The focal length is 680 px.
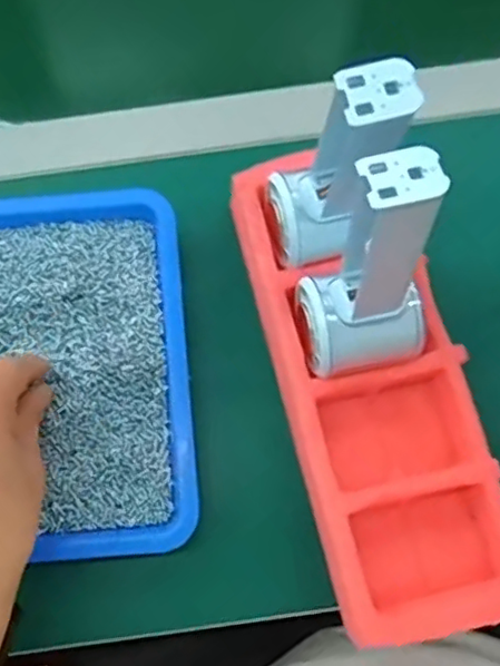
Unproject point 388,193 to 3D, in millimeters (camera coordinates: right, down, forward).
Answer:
(54, -55, 279)

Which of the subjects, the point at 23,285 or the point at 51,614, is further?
the point at 23,285

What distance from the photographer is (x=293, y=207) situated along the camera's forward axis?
378 mm

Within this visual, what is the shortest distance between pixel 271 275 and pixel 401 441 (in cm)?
12.2

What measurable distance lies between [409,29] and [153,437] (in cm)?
49.6

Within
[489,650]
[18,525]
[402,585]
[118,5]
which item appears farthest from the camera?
[118,5]

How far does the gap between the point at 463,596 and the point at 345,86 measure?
26.1cm

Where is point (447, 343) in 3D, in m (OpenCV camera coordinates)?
(0.108, 0.006, 0.390)

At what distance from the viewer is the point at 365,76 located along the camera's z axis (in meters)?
0.291

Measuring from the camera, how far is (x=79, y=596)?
37.5 cm

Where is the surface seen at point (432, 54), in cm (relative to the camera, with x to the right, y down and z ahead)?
(17.4, -27.1, 69.0)

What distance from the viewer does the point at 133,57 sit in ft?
2.161

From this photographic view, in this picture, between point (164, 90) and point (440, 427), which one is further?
point (164, 90)

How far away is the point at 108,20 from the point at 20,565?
1.709 feet

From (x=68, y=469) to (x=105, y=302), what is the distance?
0.337 feet

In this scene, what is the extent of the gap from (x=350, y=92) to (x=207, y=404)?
21.4 centimetres

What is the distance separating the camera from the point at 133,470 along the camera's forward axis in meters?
0.392

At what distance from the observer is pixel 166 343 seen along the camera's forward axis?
399 mm

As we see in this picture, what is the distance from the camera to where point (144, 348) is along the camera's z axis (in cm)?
39.8

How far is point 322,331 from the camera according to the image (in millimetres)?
365

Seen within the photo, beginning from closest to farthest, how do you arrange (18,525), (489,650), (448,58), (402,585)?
(18,525), (402,585), (489,650), (448,58)

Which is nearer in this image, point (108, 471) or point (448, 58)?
point (108, 471)

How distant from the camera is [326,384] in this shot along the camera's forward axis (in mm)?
383
